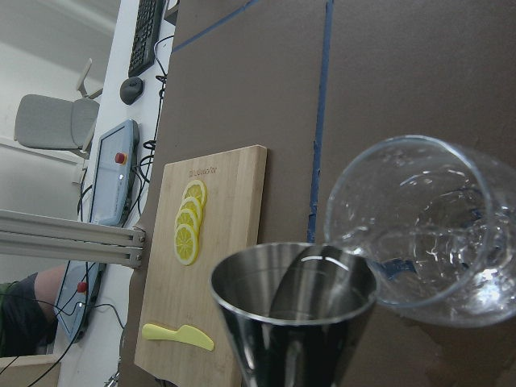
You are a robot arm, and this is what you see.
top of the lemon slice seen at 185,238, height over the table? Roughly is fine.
1 in
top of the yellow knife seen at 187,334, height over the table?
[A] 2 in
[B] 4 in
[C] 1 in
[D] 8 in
[C] 1 in
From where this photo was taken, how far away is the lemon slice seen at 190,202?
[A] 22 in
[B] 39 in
[A] 22 in
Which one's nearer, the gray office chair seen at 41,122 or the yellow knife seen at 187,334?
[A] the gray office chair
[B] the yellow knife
[B] the yellow knife
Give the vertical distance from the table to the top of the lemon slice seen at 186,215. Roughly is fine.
1 in
